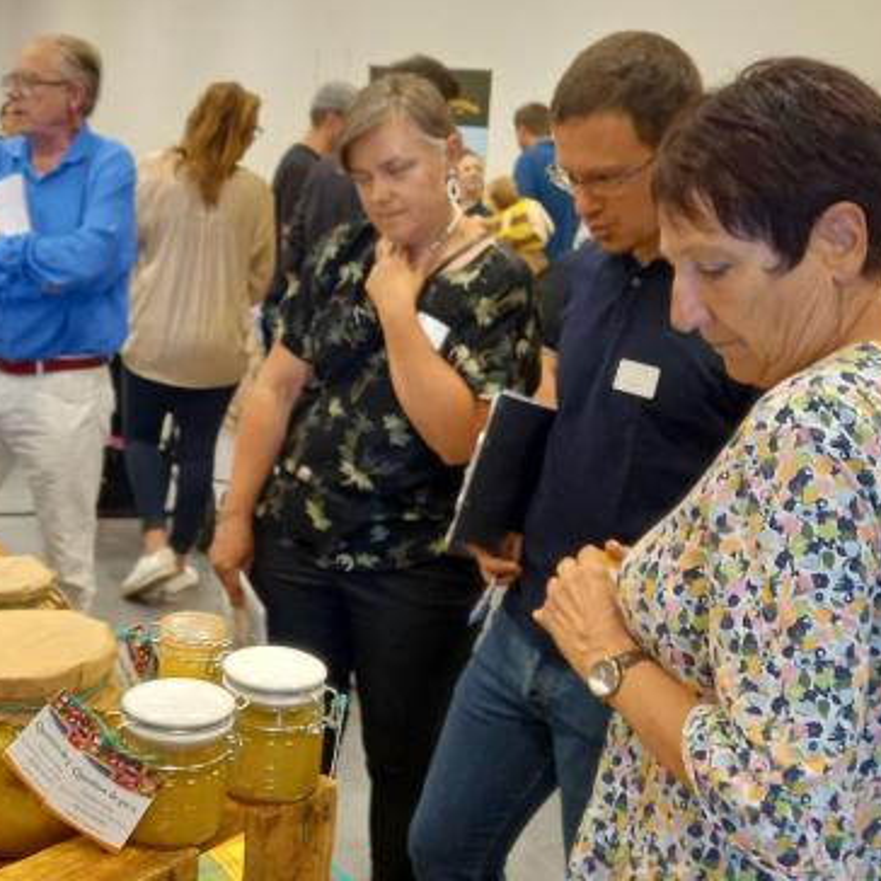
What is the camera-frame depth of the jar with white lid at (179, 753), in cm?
88.1
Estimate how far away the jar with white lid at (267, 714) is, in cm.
98.1
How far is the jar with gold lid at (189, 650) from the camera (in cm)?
105.9
